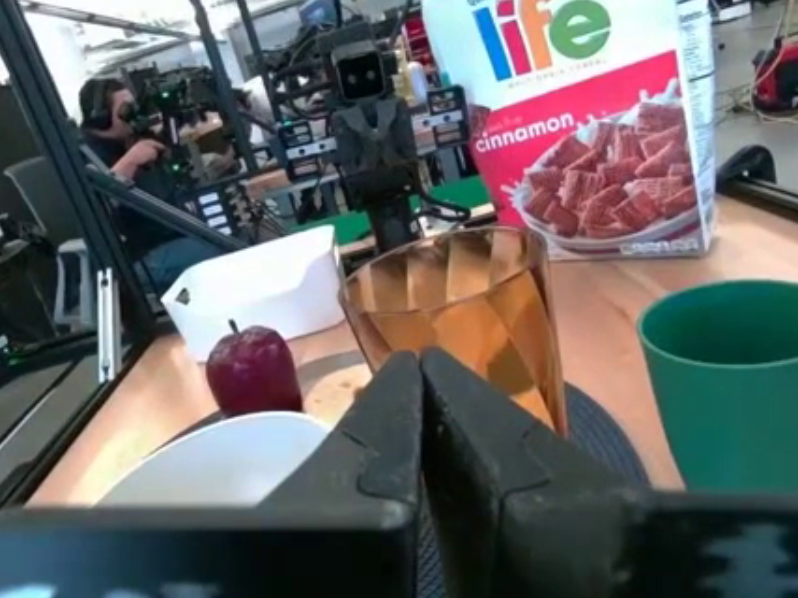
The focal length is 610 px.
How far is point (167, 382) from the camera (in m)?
0.673
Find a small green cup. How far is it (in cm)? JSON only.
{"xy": [748, 341], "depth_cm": 28.9}
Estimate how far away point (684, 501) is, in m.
0.035
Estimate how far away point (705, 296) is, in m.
0.291
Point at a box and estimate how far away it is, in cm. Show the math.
Pixel: (569, 30)
Opposite edges: (472, 105), (713, 97)
Apparent size = sqrt((713 - 472)**2 + (105 - 97)**2) = 241 px
Physical size ~ 20.8 cm
Distance from the camera = focal length * physical size / apparent size = 610 * 20.8 / 241 = 52.6 cm
